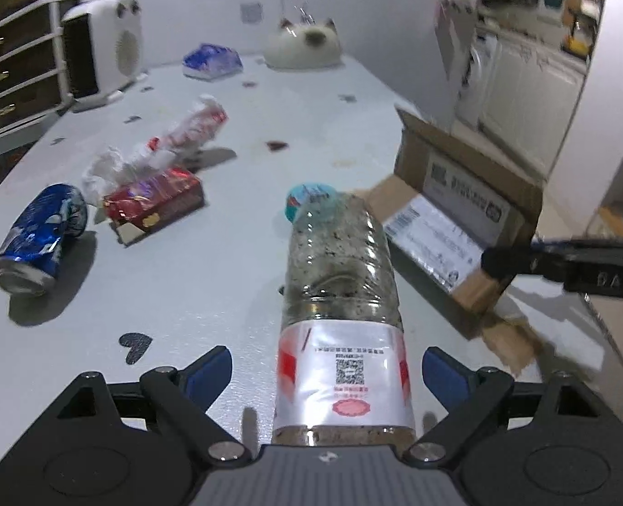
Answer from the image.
<question>What's the distance to the white table at pixel 236,258 from the camera position?</question>
<answer>256 mm.</answer>
<question>Where along the depth axis is pixel 561,201, counting from the camera?</question>
<answer>1628 mm.</answer>
<question>How far is the crushed blue can at pixel 37,237 to pixel 584,234?</question>
<answer>2148 mm.</answer>
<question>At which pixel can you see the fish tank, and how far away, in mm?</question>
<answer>Fish tank not visible.</answer>
